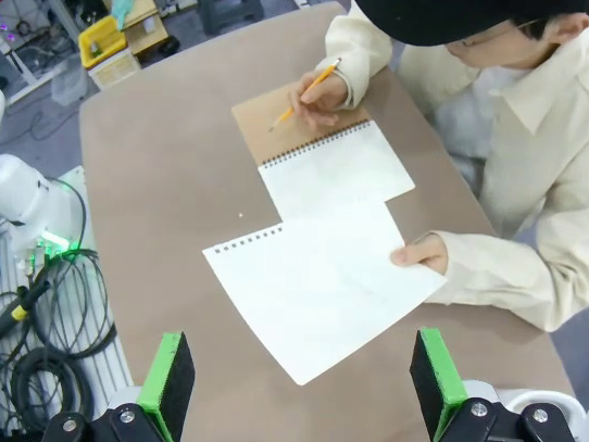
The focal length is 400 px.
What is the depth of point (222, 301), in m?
0.549
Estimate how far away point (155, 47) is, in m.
1.850
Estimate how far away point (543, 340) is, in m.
0.529
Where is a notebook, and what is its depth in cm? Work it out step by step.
Pixel: (312, 283)
Endpoints: (248, 323), (393, 222)
Size in the image = sqrt((393 - 248)**2 + (323 - 222)**2) = 177 px
True size ~ 25.7 cm
Distance = focal length * true size / size in the image = 400 * 25.7 / 177 = 58.1 cm
